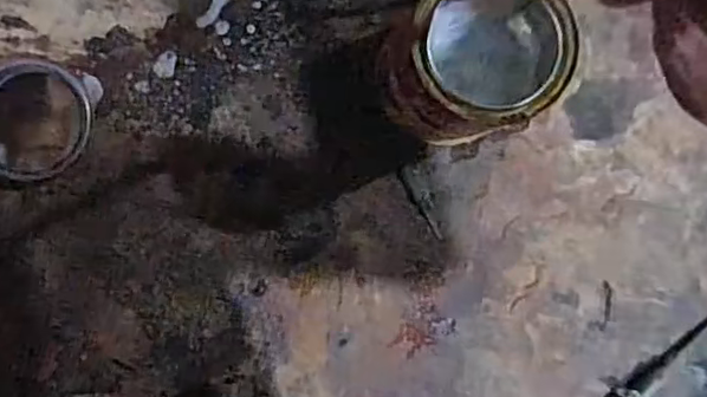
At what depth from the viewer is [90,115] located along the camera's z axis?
0.547 meters

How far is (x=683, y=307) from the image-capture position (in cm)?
63.3

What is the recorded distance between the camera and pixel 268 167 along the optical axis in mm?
577

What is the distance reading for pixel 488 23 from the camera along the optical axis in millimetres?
559

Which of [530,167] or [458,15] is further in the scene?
[530,167]

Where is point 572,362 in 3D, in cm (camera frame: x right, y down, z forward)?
(17.1, 13.2, 61.4)

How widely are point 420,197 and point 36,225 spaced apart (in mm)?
324

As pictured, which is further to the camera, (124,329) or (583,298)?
(583,298)

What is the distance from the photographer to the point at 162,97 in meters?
0.564

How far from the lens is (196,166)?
566 millimetres

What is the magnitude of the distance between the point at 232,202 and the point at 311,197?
6.6 centimetres

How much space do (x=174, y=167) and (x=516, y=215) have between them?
28.8 cm

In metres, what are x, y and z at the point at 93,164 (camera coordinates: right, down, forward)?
(-0.220, -0.028, 0.554)

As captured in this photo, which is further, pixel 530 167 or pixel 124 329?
pixel 530 167

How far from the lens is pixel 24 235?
54.1 centimetres

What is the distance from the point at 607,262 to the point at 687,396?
4.76 inches

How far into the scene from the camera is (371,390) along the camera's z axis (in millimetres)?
587

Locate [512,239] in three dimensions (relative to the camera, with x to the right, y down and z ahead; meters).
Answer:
(0.126, 0.033, 0.611)

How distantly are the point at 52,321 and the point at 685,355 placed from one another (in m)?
0.519

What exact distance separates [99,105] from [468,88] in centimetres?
30.3

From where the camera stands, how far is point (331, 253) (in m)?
0.585
